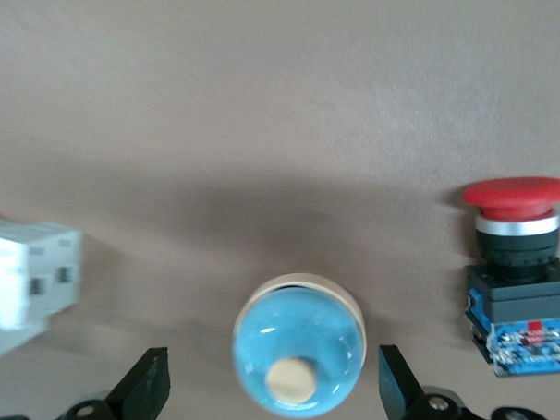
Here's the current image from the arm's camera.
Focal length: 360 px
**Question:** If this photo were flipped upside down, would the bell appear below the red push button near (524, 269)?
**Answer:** no

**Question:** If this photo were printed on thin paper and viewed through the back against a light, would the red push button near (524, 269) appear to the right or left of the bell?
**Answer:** left

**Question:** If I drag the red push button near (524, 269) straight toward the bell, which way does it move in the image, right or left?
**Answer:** left

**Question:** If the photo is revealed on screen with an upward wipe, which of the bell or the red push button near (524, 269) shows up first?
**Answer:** the bell

